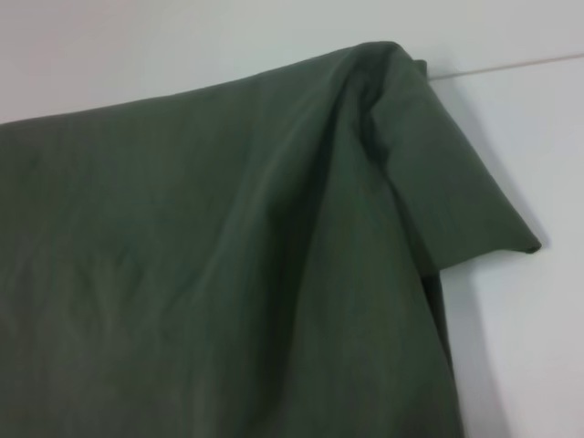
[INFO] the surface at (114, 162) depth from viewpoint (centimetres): 36.9
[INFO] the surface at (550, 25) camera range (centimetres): 31.2
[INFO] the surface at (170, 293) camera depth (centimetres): 29.6
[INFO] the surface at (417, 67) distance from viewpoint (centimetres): 30.1
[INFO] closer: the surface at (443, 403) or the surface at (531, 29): surface at (443, 403)
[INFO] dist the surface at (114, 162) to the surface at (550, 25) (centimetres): 27.8
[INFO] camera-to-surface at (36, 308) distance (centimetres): 32.1
